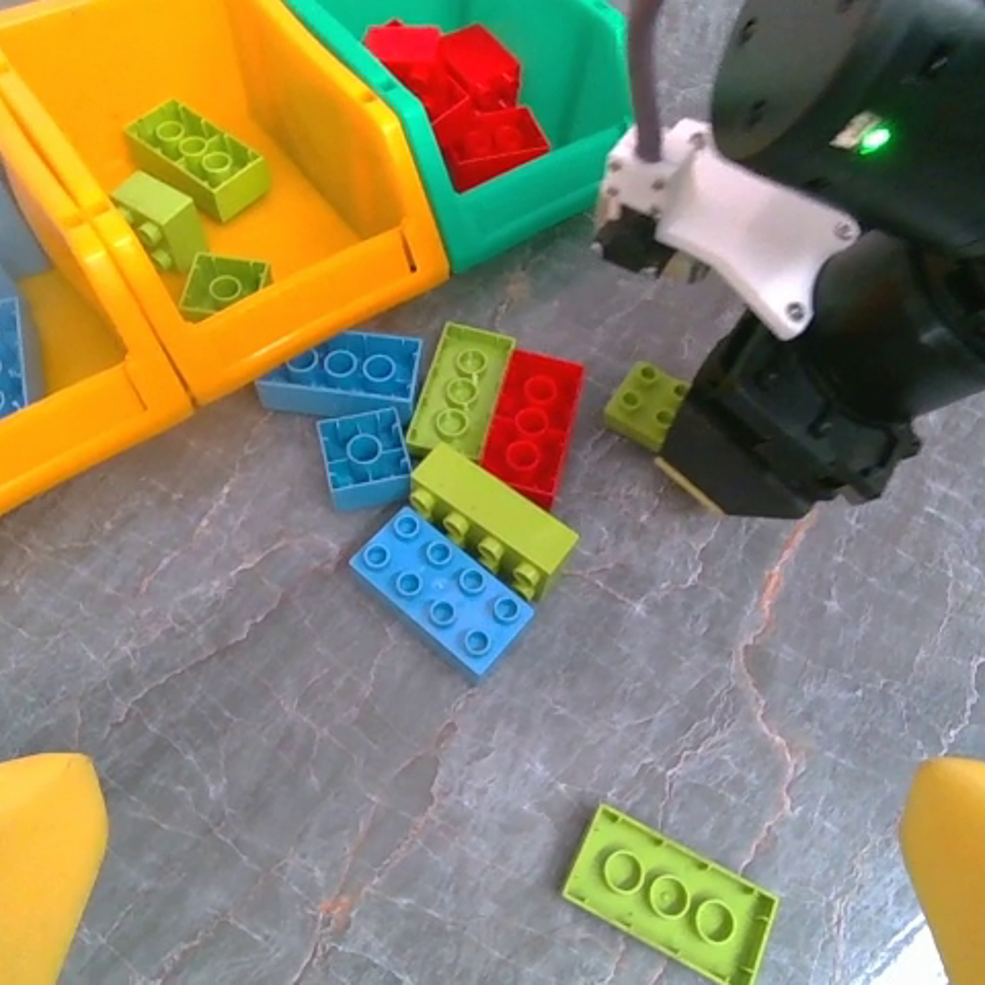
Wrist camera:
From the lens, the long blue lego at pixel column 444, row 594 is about 29.0 centimetres away.
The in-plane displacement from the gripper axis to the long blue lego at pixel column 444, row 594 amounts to 2.1 centimetres to the left and 8.7 centimetres down.
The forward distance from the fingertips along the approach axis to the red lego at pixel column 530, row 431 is 24.0 centimetres.
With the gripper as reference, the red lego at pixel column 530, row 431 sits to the right.
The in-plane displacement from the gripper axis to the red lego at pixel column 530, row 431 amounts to 1.1 centimetres to the right and 4.9 centimetres down.
